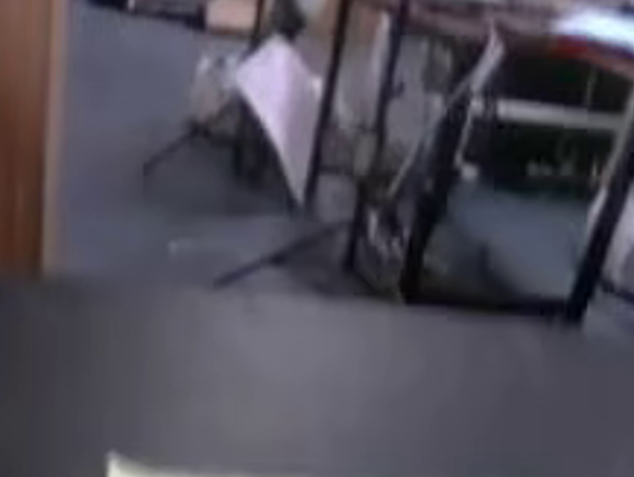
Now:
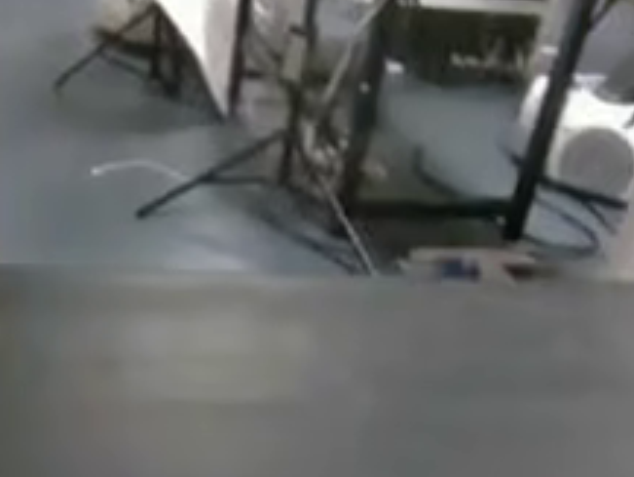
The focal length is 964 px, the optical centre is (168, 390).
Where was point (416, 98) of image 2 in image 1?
[488, 201]
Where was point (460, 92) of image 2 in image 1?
[533, 198]
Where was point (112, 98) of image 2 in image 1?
[195, 182]
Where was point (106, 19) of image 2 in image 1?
[197, 111]
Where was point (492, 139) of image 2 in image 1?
[558, 243]
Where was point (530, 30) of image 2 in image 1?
[606, 145]
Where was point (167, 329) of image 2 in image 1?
[187, 327]
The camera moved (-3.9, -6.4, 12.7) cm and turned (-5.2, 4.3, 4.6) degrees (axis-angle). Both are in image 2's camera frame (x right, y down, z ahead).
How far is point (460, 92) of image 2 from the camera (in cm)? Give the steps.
Match in image 1: (533, 198)
Lens distortion: small
Corrected for the turn = (533, 198) rotated by (5.2, -4.3, -4.6) degrees = (440, 85)
Parallax in x = 440 - 460 = -20 px
Pixels from centre = 440 - 168 = 272 px
Depth = (focal length × move right - pixels from centre × move ahead) / parallax = (964 × (-3.9) - 272 × 12.7) / (-20) = (-3759.6 - 3454.4) / (-20) = -7214 / (-20) = 360.7 cm
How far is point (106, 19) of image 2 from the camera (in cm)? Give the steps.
Match in image 1: (197, 111)
Lens distortion: small
Corrected for the turn = (197, 111) rotated by (5.2, -4.3, -4.6) degrees = (98, 14)
Parallax in x = 98 - 106 = -8 px, too small to triangulate
Estimated depth ≈ 375.6 cm
